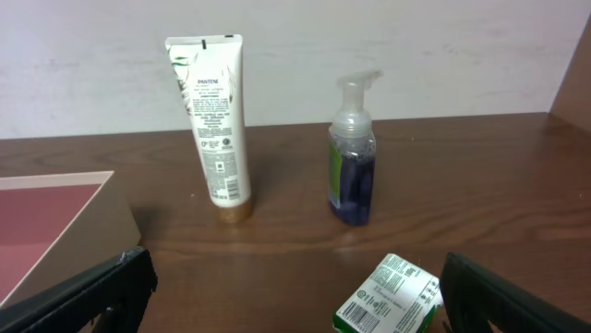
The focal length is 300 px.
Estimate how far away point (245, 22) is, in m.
0.516
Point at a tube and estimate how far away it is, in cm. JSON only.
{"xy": [206, 56], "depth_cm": 28.4}
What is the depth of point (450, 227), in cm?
34.4
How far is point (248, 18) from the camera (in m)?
0.513
